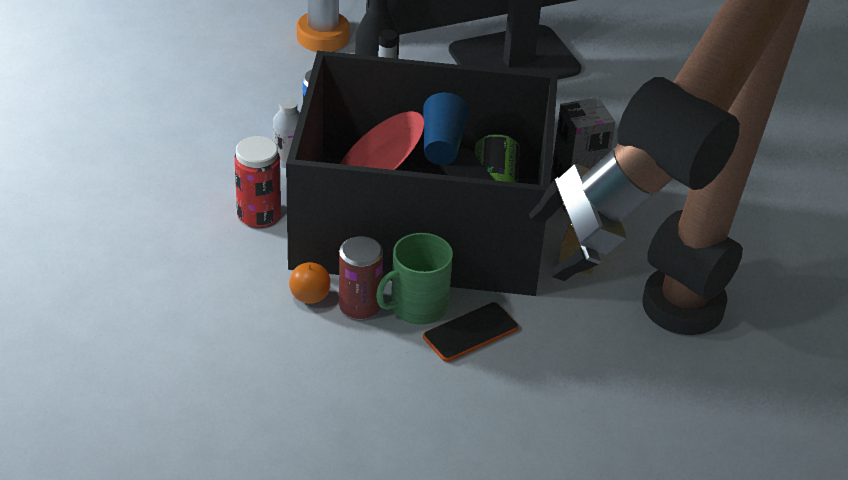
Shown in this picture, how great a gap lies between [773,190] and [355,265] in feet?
2.657

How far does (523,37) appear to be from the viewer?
282.9 centimetres

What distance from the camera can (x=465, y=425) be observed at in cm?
221.1

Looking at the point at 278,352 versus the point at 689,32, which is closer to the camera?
the point at 278,352

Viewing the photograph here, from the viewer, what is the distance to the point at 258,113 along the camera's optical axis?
8.986 feet

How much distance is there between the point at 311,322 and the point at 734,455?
2.196ft

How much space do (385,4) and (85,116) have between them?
585mm

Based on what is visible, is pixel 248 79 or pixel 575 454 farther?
pixel 248 79

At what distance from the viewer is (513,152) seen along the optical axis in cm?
245.6

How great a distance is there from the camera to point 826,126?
9.153ft

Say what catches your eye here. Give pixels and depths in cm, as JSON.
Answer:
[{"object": "jar", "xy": [258, 181], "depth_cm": 243.7}, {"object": "can", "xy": [360, 277], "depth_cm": 229.6}]

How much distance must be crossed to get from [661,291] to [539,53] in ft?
2.269

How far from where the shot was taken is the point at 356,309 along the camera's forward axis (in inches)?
92.20

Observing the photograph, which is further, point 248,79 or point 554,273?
point 248,79

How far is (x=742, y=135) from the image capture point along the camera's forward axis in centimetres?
217.5

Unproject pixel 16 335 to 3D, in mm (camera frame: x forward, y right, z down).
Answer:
(2302, -619, 145)

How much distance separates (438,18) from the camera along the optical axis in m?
2.755

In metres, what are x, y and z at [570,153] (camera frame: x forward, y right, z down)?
(2.498, 0.241, -0.143)
